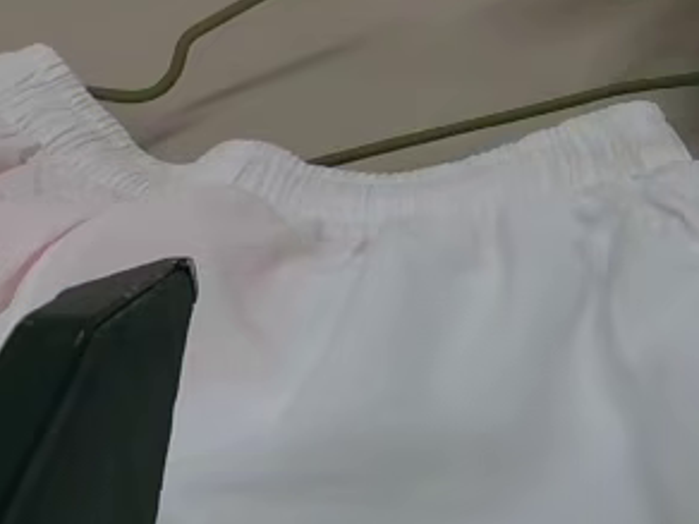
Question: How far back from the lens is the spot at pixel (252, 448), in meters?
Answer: 0.226 meters

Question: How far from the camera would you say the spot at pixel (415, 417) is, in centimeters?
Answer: 23.3 centimeters

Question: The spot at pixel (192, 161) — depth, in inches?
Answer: 13.1 inches

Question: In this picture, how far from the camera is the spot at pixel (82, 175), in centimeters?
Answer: 31.8 centimeters

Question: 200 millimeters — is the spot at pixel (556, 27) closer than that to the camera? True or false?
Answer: false

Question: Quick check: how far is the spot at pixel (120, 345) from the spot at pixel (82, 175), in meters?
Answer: 0.247 meters

